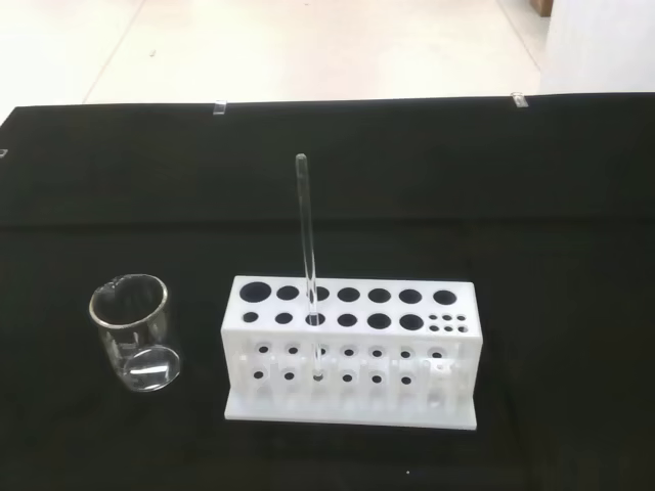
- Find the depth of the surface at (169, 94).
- Approximately 2571 mm
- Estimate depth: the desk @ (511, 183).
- Approximately 868 mm
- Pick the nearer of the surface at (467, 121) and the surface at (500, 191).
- The surface at (500, 191)
